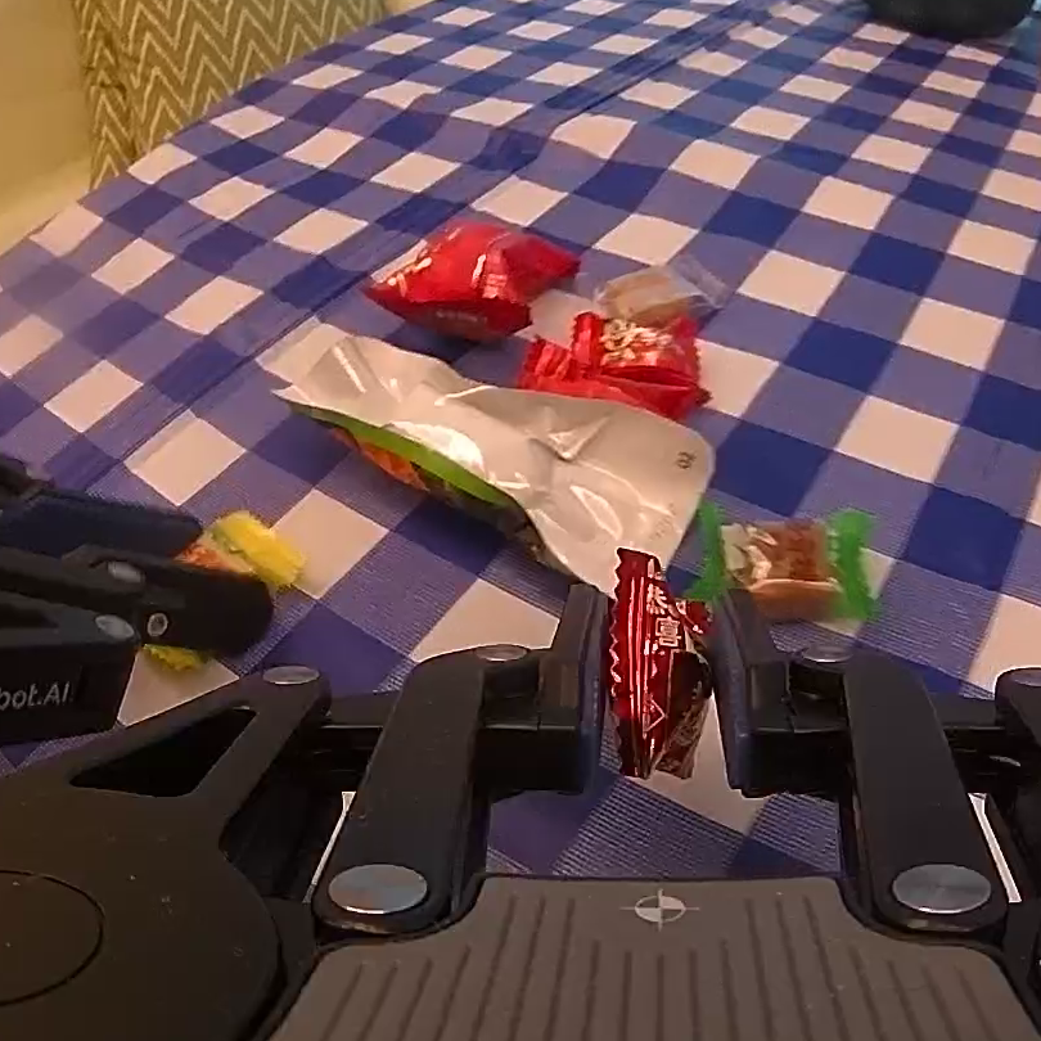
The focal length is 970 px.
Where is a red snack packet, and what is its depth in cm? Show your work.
Location: (657, 631)
Opposite edges: (659, 564), (659, 769)
Apparent span = 769 − 564 = 205 px
Real span ≈ 2.9 cm
Depth = focal length × real span / apparent span = 970 × 2.9 / 205 = 13.7 cm
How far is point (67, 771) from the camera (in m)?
0.07
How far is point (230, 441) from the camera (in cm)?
25.7
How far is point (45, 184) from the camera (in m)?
1.08
